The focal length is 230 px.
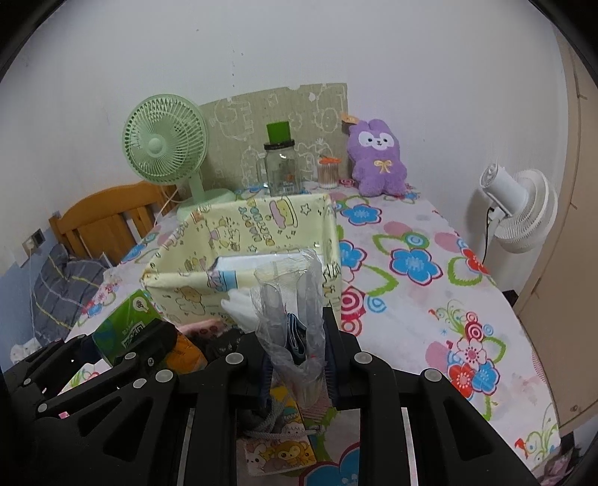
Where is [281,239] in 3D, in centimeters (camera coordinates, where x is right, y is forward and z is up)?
(-2.2, 32.6, 2.4)

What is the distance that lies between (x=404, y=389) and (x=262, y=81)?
0.68m

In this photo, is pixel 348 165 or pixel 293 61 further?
pixel 348 165

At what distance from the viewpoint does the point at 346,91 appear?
0.49 metres

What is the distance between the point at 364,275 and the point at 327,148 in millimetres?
440

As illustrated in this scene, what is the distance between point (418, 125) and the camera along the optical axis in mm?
523

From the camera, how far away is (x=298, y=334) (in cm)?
8.9

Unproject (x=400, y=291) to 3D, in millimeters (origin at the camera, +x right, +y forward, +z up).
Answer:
(131, 269, -44)

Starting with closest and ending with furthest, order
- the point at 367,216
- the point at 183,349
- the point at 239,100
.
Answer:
the point at 183,349
the point at 367,216
the point at 239,100

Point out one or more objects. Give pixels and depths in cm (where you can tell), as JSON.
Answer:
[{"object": "white fan", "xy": [520, 213]}, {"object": "small cartoon pouch", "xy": [280, 449], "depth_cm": 12.6}, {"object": "clear flat pack", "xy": [287, 283]}, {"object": "basket", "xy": [179, 258], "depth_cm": 26.0}, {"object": "tissue pack", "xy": [127, 325], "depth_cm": 11.5}]

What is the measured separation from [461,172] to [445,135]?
0.14 meters

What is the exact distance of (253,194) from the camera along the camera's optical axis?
1.995 feet

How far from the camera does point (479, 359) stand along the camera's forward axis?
6.63 inches

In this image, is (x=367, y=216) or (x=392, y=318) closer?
(x=392, y=318)

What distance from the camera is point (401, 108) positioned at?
19.70 inches

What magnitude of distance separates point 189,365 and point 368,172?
0.51 meters

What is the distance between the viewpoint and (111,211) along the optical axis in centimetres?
68.5

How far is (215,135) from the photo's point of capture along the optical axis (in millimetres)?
578
